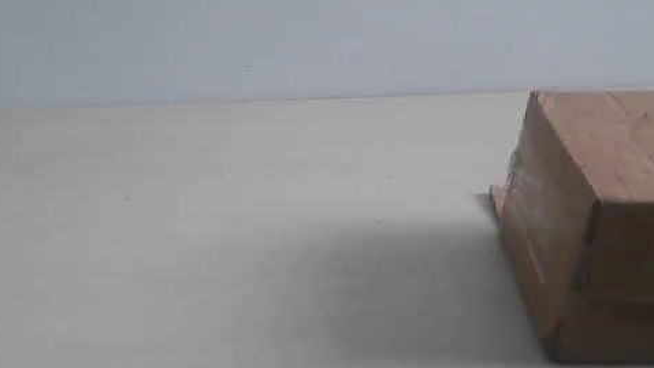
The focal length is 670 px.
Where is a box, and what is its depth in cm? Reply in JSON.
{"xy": [649, 229], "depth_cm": 31.5}
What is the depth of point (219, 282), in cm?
43.7
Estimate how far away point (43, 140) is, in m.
0.612
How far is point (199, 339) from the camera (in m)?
0.392
